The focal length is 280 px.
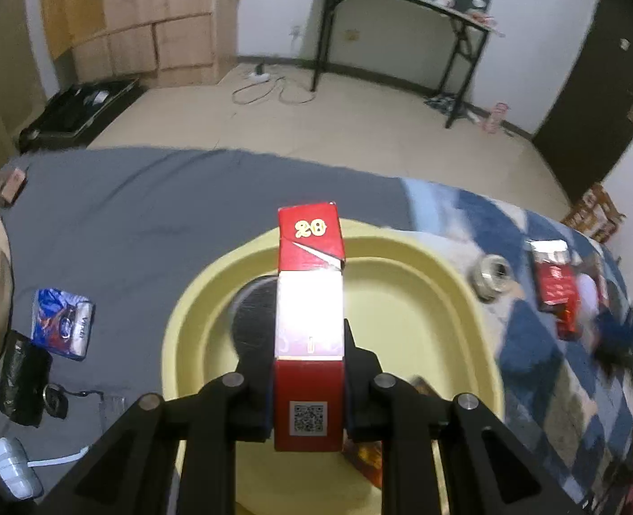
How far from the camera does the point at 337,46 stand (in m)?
1.328

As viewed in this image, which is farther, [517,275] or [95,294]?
[517,275]

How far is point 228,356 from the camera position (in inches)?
7.25

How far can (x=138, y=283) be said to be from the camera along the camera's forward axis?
198 millimetres

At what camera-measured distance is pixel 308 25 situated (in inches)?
47.75

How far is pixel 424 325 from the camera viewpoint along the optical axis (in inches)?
8.47

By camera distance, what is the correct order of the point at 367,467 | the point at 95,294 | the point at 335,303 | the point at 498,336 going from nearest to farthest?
the point at 335,303 < the point at 367,467 < the point at 95,294 < the point at 498,336

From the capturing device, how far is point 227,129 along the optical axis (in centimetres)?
101.0

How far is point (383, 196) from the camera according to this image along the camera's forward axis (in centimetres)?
28.2

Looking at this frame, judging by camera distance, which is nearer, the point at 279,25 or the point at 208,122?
the point at 208,122

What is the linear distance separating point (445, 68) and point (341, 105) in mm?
843

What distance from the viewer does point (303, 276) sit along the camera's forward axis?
98mm

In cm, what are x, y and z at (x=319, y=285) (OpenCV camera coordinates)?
(0.1, 1.0, 9.7)

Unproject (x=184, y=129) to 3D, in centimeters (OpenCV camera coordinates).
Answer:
(-55.1, -54.4, 98.6)

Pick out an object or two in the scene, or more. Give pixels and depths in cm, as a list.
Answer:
- rectangular red carton [310,317]: 9.3 cm
- smooth yellow basin [421,322]: 21.6 cm

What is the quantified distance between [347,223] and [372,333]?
9.0 centimetres

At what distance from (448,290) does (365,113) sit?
125.2 cm

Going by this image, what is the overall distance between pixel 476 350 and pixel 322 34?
4.567ft
